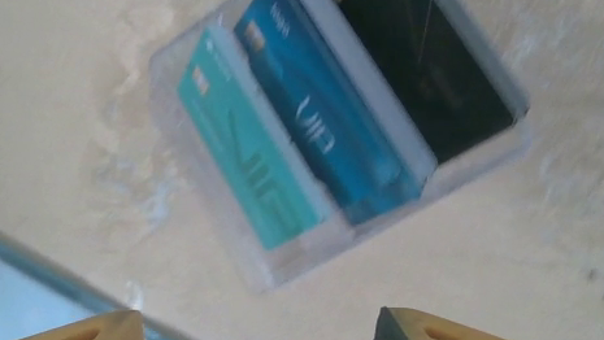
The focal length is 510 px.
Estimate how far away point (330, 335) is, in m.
0.226
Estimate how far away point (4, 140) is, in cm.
25.7
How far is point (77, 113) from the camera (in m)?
0.254
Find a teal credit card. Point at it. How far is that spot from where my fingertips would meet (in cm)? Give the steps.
Where the fingertips would meet: at (263, 333), depth ≈ 9.4 cm
Teal credit card: at (283, 203), depth ≈ 19.7 cm
Ahead = object depth - fingertip depth = 19.7 - 9.4 = 10.3 cm
Right of the fingertips ≈ 0.9 cm
Down from the fingertips ≈ -1.3 cm
Total distance = sqrt(ahead^2 + right^2 + down^2) = sqrt(10.3^2 + 0.9^2 + (-1.3)^2) = 10.4 cm
